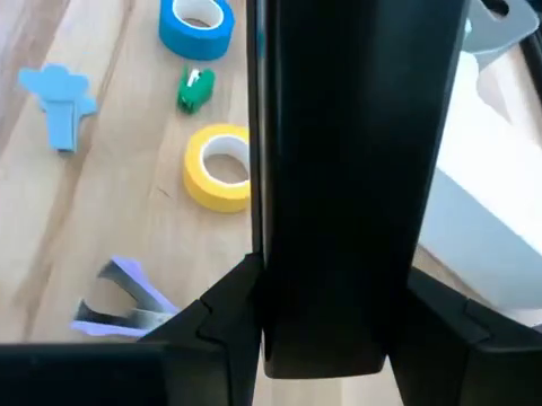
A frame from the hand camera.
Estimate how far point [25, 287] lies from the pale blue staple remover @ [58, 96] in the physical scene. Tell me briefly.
Around 11.4 centimetres, point to point.
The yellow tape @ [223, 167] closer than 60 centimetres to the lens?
Yes
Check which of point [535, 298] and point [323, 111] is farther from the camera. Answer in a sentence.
My answer is point [535, 298].
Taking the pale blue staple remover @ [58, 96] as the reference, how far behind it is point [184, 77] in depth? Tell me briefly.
Around 6.5 centimetres, I think.
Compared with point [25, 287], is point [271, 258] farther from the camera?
No
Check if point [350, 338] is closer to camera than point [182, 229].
Yes
